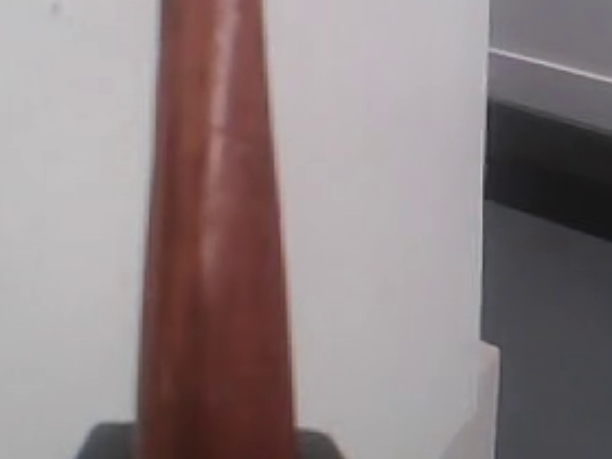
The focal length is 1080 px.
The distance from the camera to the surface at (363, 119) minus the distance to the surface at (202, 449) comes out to 362 mm.
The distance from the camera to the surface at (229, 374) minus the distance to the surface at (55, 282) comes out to -222 mm.
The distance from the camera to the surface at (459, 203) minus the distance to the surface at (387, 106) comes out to 102 mm.
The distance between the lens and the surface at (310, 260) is 457 mm.
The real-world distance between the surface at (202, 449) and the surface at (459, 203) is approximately 487 mm.
